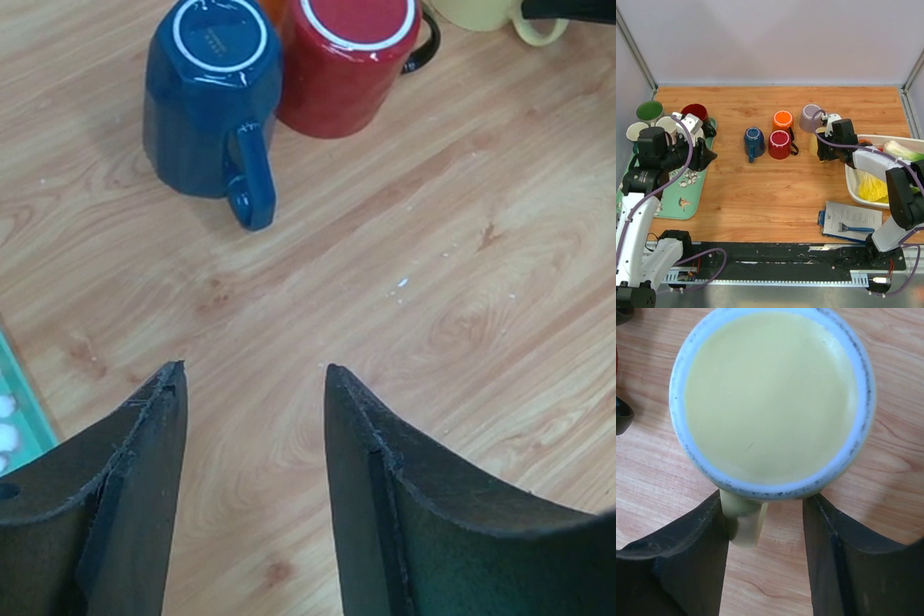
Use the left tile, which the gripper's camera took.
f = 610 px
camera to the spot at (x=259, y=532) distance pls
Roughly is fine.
Roughly 36 cm.
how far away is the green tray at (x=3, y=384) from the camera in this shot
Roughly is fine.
It's roughly 34 cm from the lens.
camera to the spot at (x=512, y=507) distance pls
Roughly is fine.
Roughly 7 cm from the viewpoint.
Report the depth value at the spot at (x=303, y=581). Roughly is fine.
36 cm from the camera.
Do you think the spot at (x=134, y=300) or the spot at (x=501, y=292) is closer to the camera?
The spot at (x=134, y=300) is closer to the camera.
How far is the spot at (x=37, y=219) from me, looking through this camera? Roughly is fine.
Roughly 37 cm.
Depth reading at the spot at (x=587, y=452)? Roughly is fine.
The depth is 42 cm.
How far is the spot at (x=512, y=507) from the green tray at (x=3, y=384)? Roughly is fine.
Looks like 33 cm.
